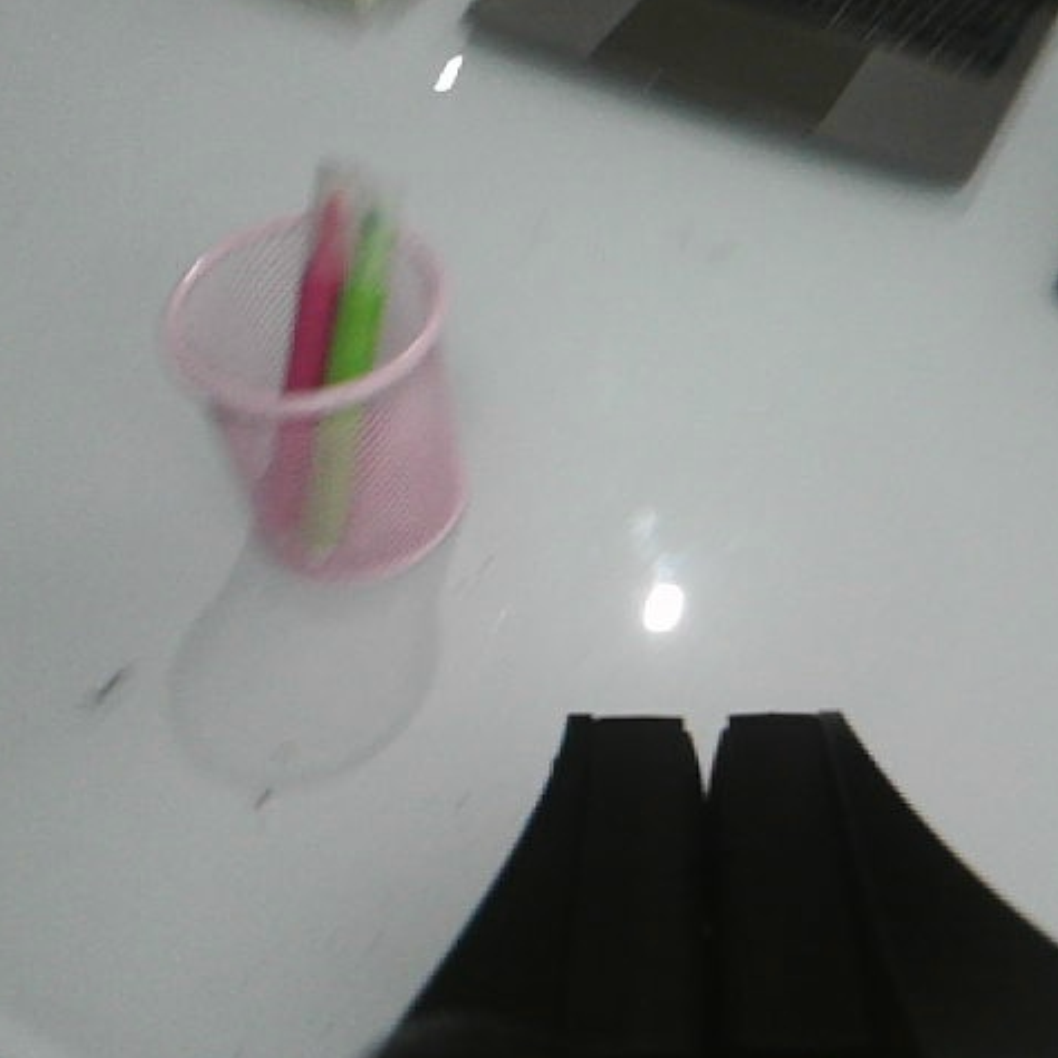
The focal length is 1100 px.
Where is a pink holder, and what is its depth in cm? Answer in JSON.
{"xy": [369, 440], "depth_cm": 36.1}
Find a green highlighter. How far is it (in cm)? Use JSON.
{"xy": [364, 295], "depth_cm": 37.9}
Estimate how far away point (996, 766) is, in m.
0.375
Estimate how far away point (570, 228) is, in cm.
54.4
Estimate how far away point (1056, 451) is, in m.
0.464
